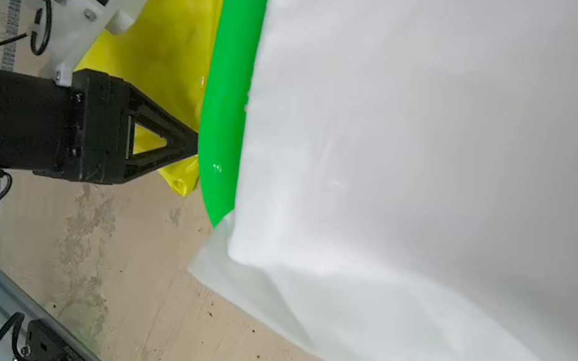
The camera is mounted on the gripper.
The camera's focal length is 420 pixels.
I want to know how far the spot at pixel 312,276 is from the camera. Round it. Around 16 centimeters
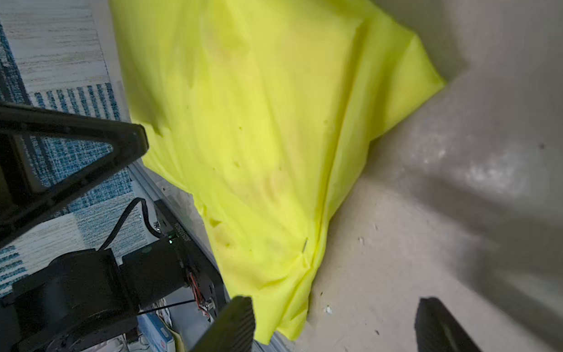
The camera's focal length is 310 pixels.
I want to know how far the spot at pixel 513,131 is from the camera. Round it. Around 7 centimeters
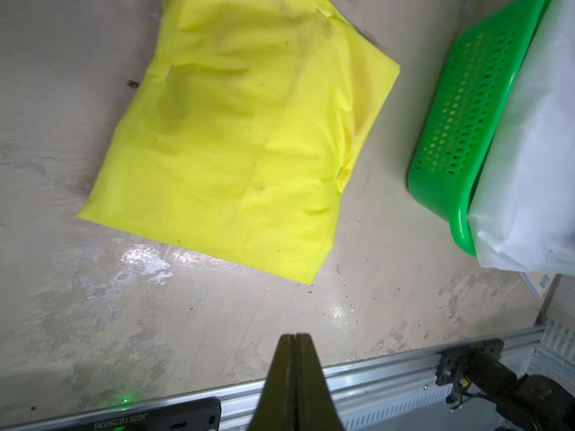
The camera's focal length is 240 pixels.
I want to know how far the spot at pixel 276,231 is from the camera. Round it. Around 22 centimeters
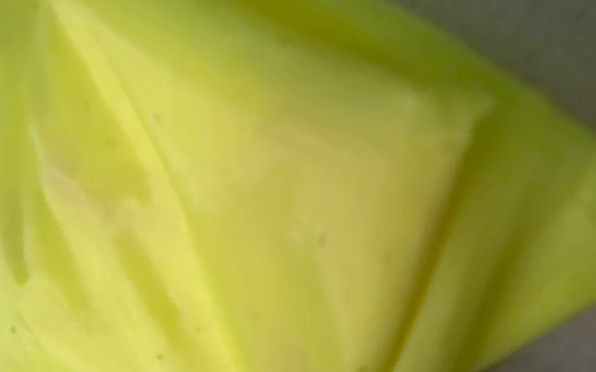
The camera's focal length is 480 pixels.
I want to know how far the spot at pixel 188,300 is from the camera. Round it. Around 8 centimeters
